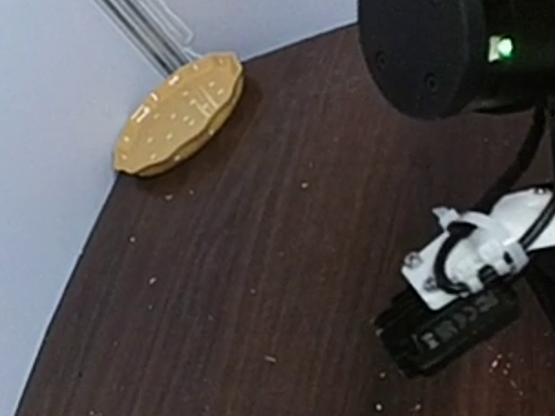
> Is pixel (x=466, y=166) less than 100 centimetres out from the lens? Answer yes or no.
yes
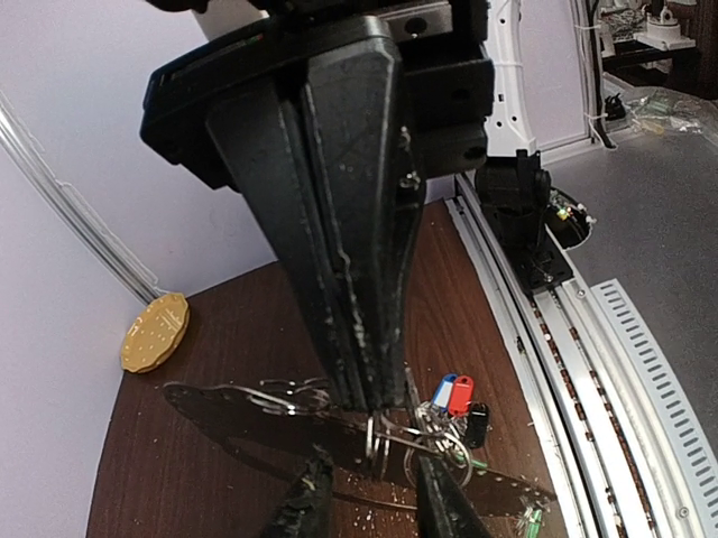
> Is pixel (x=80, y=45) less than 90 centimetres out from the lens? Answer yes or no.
yes
